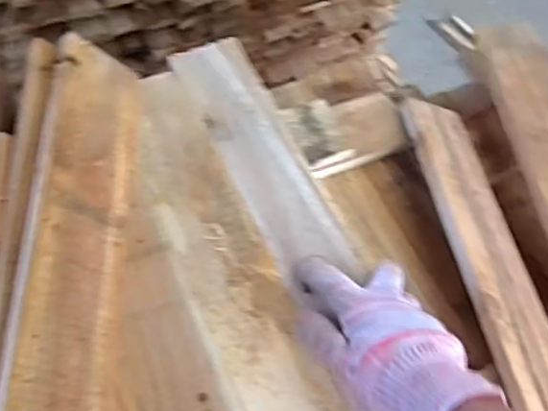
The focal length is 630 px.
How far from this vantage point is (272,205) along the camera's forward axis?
21.86 inches

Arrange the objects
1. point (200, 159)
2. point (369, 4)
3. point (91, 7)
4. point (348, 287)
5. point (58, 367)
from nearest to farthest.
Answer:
1. point (58, 367)
2. point (348, 287)
3. point (200, 159)
4. point (91, 7)
5. point (369, 4)

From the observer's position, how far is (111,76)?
1.959 feet

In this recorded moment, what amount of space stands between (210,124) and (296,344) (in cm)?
23.2

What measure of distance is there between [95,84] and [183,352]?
253mm

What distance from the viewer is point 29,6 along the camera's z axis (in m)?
1.06

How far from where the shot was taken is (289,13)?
1.32 m

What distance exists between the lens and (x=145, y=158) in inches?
23.15

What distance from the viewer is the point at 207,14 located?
3.958 ft

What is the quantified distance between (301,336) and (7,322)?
0.21 m

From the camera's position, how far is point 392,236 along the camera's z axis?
24.28 inches

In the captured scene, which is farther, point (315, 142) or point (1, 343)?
point (315, 142)

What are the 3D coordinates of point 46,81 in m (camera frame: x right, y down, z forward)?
(-0.188, -0.102, 0.547)

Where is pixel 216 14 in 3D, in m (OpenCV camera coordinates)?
(-0.105, -0.351, 1.209)

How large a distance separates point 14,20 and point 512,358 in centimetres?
93.0

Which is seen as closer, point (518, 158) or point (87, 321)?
point (87, 321)

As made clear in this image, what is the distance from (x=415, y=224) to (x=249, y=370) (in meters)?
0.25

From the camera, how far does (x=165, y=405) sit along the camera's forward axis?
459 mm

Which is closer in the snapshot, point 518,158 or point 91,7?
point 518,158

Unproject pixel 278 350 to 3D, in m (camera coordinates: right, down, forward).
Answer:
(0.004, 0.114, 0.483)

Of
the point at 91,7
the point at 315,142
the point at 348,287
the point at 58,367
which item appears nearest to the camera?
the point at 58,367

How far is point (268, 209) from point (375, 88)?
0.776 ft

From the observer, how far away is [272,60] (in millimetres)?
1410
